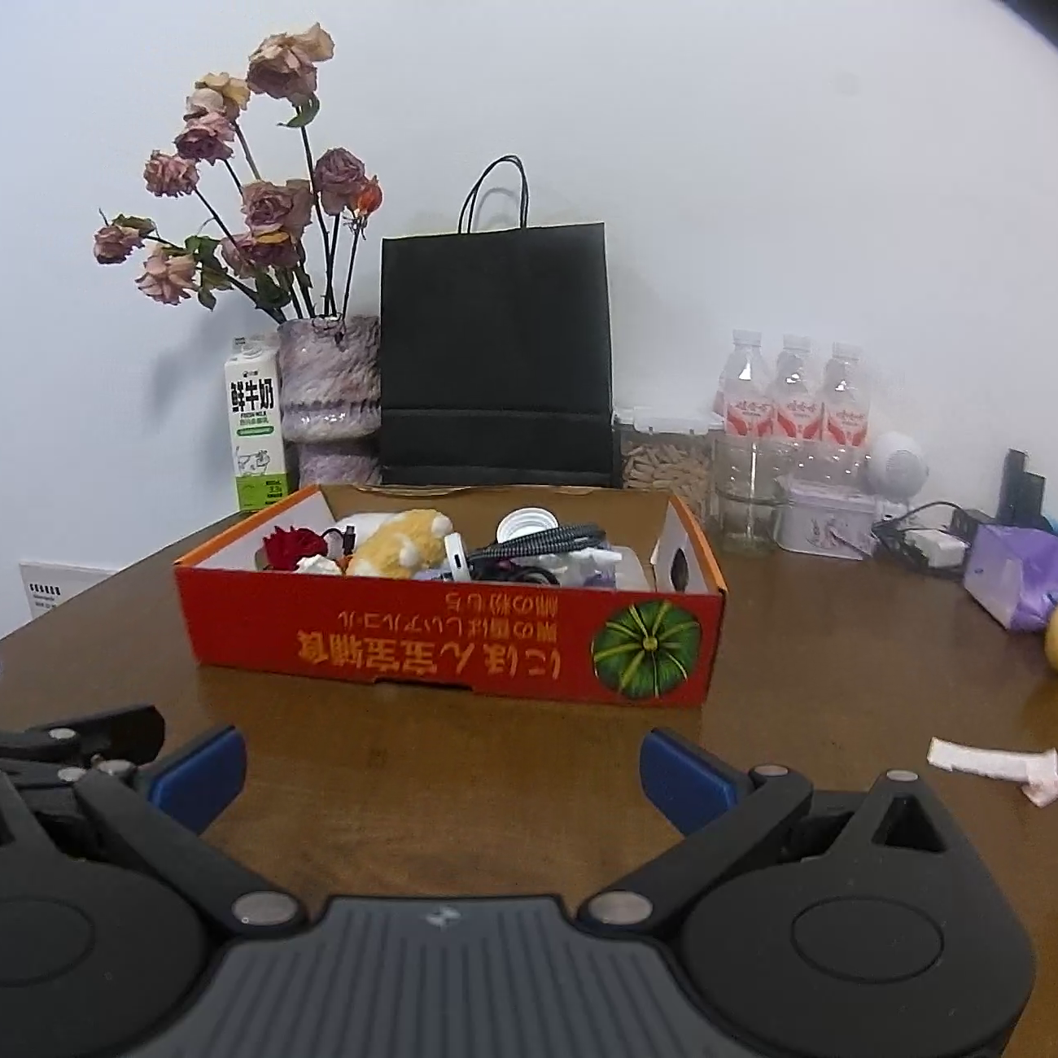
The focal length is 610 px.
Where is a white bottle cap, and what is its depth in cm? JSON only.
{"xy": [518, 516], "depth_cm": 42.0}
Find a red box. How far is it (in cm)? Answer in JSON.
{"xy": [527, 640], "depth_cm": 32.1}
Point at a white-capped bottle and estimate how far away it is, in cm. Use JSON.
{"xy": [799, 409], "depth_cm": 57.6}
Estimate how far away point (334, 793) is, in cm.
27.0
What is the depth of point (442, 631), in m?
0.33
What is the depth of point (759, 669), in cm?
35.3
